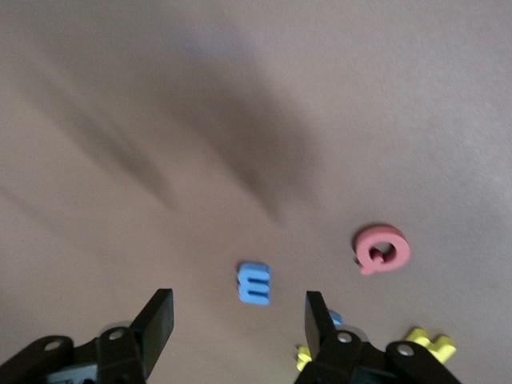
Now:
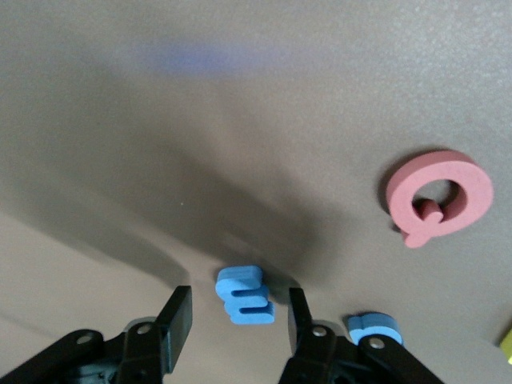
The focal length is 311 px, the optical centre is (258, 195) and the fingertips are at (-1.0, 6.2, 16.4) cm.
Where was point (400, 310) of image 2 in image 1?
[348, 312]
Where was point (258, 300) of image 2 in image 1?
[263, 288]
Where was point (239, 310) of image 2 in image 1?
[247, 292]
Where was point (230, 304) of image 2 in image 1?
[243, 286]
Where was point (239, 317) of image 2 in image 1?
[246, 296]
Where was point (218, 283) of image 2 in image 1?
[240, 270]
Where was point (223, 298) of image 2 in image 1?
[240, 280]
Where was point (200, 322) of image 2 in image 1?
[215, 295]
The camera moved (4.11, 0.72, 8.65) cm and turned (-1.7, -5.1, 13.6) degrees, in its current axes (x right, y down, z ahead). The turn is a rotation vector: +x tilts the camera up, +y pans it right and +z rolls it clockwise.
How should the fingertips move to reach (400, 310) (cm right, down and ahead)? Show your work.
In image 1: (348, 312)
Lens distortion: small
With the camera's turn undone = (348, 312) rotated by (1.7, 5.1, -13.6) degrees = (402, 277)
Parallax in y = 277 - 310 = -33 px
Pixels from centre = 277 - 195 = 82 px
Depth = (focal length * move down - pixels from centre * move ahead) / parallax = (311 * 0.72 - 82 * 8.65) / (-33) = (223.92 - 709.3) / (-33) = -485.38 / (-33) = 14.7 cm
Right of the camera = (x - centre x) * depth / focal length = (400 - 258) * 14.7 / 311 = 6.7 cm
Down from the camera = (y - centre y) * depth / focal length = (310 - 195) * 14.7 / 311 = 5.4 cm
From the fingertips = (right, down, depth) - fingertips = (6.7, 5.4, 14.7) - (-1.0, 6.2, 16.4) = (7.7, -0.8, -1.7) cm
If I closed now, would that point be between the fingertips? no
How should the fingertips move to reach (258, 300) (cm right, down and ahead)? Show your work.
In image 1: (263, 288)
Lens distortion: small
With the camera's turn undone = (263, 288) rotated by (1.7, 5.1, -13.6) degrees = (311, 272)
Parallax in x = 311 - 258 = 53 px
Pixels from centre = 311 - 258 = 53 px
Depth = (focal length * move right - pixels from centre * move ahead) / parallax = (311 * 4.11 - 53 * 8.65) / 53 = (1278.21 - 458.45) / 53 = 819.76 / 53 = 15.5 cm
Right of the camera = (x - centre x) * depth / focal length = (258 - 258) * 15.5 / 311 = 0.0 cm
Down from the camera = (y - centre y) * depth / focal length = (300 - 195) * 15.5 / 311 = 5.2 cm
From the fingertips = (right, down, depth) - fingertips = (0.0, 5.2, 15.5) - (-1.0, 6.2, 16.4) = (1.0, -1.0, -0.9) cm
If I closed now, would that point be between the fingertips? maybe
